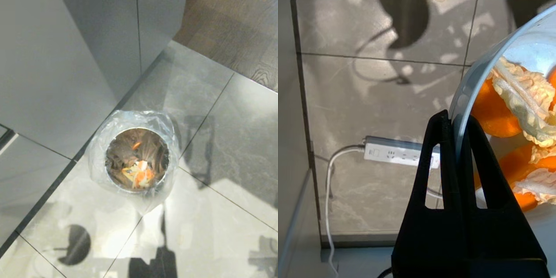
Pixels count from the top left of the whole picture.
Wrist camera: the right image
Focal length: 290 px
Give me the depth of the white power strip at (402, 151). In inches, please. 30.3 inches.
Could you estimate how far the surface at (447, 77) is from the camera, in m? 0.699 metres.
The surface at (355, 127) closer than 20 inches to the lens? No.
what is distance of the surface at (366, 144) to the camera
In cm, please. 75.1 centimetres.
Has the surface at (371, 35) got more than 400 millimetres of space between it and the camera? Yes.
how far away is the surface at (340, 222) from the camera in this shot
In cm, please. 94.7 centimetres.
